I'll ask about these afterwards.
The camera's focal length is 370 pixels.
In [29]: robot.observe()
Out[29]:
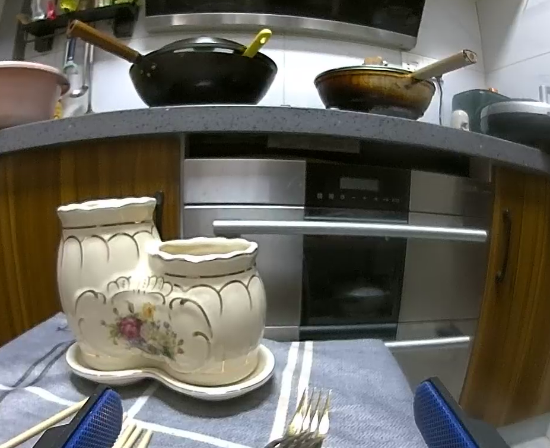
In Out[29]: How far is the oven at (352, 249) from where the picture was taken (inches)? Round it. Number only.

25

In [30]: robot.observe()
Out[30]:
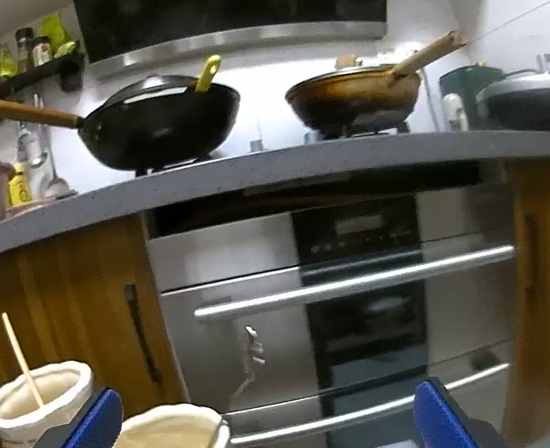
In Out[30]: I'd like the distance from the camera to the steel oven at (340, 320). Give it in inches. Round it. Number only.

20

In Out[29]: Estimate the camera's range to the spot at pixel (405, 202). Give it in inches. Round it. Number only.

25

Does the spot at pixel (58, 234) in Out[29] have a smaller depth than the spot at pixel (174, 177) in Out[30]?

nope

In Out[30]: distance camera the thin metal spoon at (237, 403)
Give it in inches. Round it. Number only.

20

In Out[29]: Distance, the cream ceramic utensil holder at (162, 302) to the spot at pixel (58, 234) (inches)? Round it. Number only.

18

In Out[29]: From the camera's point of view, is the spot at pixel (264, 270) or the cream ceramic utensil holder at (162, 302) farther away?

spot at pixel (264, 270)

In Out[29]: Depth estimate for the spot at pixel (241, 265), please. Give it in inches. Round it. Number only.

10

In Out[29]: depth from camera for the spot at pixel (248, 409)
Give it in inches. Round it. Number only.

10

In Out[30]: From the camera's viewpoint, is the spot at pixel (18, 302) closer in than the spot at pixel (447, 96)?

yep

